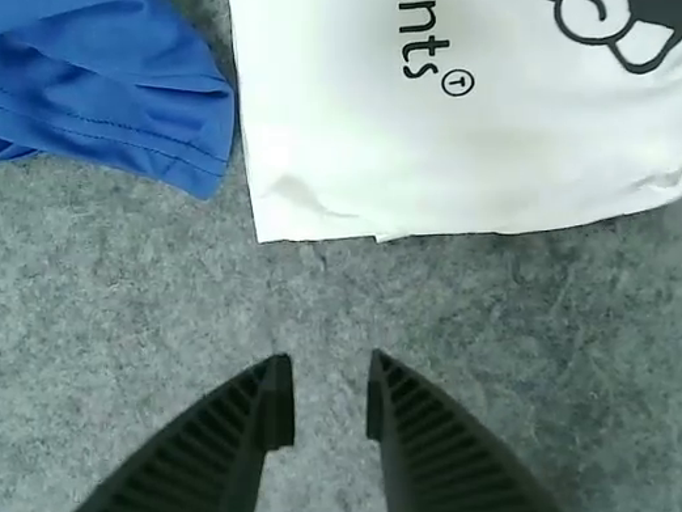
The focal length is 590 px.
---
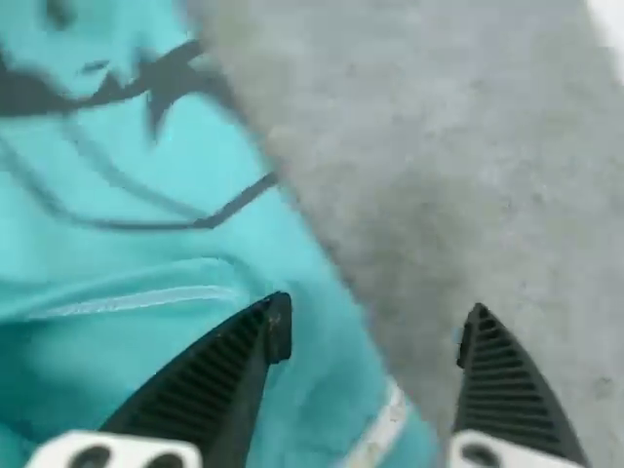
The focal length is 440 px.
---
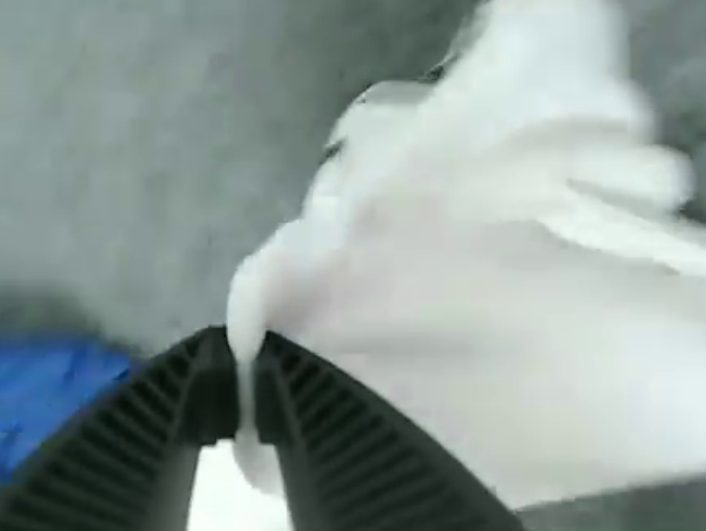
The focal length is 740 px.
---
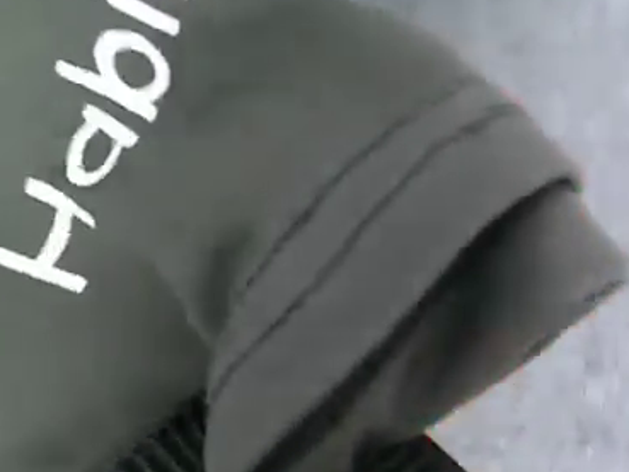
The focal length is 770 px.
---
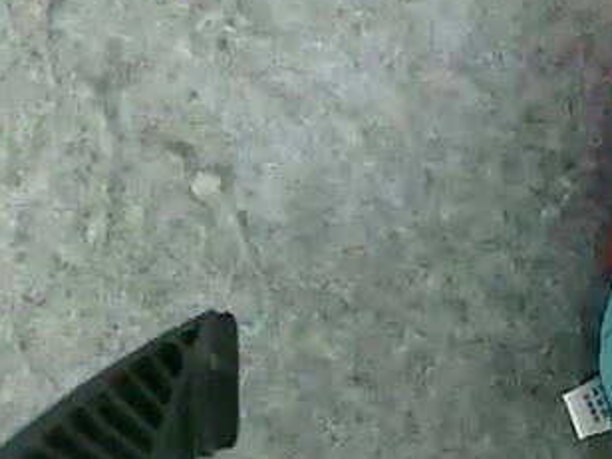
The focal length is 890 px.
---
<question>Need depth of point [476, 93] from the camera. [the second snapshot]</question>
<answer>20.9 centimetres</answer>
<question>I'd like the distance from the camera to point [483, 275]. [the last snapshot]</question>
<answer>28.0 centimetres</answer>
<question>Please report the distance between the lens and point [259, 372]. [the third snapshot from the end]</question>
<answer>12.1 centimetres</answer>
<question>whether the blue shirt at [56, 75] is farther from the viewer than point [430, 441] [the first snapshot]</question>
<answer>Yes</answer>
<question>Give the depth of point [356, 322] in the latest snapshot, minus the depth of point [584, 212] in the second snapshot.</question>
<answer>4.0 centimetres</answer>
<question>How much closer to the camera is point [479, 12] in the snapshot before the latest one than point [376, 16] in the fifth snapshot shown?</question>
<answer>5.1 centimetres</answer>
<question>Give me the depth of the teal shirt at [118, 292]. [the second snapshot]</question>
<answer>13.7 centimetres</answer>
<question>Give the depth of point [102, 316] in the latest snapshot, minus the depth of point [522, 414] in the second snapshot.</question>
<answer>18.4 centimetres</answer>
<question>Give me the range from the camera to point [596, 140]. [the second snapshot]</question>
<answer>24.2 centimetres</answer>
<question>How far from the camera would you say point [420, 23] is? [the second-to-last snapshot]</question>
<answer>20.8 centimetres</answer>
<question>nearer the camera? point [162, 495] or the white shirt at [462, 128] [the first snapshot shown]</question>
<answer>Point [162, 495]</answer>
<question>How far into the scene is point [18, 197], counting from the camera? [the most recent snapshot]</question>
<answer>25.8 centimetres</answer>
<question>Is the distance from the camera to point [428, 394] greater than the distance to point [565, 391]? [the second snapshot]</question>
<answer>No</answer>
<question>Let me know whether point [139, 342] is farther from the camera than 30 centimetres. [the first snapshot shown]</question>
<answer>No</answer>
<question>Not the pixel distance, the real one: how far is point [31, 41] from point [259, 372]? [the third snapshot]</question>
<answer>28.5 centimetres</answer>
